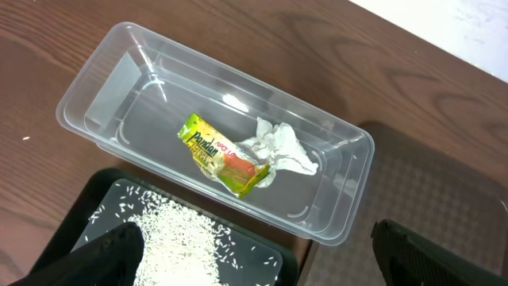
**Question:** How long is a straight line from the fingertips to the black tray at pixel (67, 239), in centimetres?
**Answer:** ~31.7 cm.

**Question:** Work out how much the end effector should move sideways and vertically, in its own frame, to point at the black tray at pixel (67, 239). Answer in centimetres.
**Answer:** Left 22.4 cm, down 16.5 cm.

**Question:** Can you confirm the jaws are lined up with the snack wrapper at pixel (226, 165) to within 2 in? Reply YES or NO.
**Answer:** NO.

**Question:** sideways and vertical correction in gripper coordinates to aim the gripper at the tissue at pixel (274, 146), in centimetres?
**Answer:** Right 2.4 cm, down 8.1 cm.

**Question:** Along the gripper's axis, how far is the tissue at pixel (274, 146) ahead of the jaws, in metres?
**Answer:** ~0.232 m.

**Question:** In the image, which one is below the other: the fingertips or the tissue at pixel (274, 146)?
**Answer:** The fingertips.

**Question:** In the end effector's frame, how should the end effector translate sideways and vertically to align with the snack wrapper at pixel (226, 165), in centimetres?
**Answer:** Left 3.8 cm, down 10.1 cm.

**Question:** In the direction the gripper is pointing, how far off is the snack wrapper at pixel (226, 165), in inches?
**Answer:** ~8.6 in.

